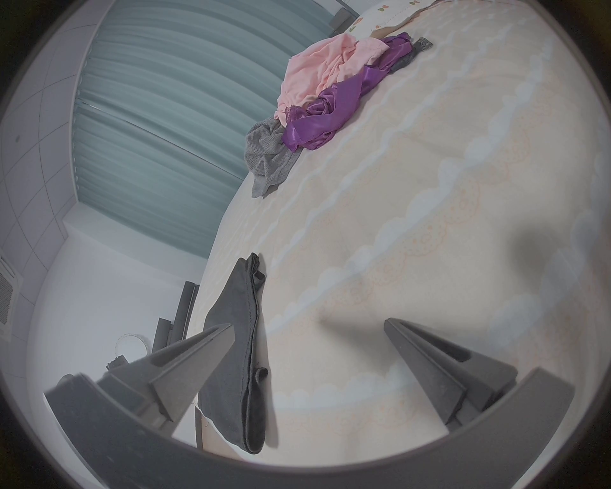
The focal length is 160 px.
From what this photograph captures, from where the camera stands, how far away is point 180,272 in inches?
83.04

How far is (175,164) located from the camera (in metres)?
1.324

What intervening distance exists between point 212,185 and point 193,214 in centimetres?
55.1

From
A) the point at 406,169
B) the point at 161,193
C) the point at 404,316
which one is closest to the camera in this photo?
the point at 404,316

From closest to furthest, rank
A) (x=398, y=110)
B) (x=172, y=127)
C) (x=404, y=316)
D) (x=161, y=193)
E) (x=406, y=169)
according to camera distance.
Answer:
(x=404, y=316), (x=406, y=169), (x=398, y=110), (x=172, y=127), (x=161, y=193)

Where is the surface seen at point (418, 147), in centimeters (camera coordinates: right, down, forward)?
(8.5, -7.3, 9.7)

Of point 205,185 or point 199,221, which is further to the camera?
point 199,221

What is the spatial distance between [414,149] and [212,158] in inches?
70.06

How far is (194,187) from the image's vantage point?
156.8 cm

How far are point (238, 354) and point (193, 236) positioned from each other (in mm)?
2500

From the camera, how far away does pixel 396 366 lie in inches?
2.51

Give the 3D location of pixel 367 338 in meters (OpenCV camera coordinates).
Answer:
(0.036, 0.053, 0.083)

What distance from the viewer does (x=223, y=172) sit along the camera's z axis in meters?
1.497

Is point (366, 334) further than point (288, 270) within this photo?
No

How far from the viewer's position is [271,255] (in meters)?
0.228

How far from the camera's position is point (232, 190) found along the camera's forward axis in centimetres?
167.5

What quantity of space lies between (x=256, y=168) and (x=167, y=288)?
2710 mm

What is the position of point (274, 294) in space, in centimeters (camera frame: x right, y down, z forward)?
(-3.5, 5.6, 18.4)

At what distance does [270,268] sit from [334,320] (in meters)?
0.128

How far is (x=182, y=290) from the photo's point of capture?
217.3cm

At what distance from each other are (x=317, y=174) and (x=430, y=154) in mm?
143

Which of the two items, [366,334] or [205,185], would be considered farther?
[205,185]

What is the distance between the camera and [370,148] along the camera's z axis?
5.60 inches
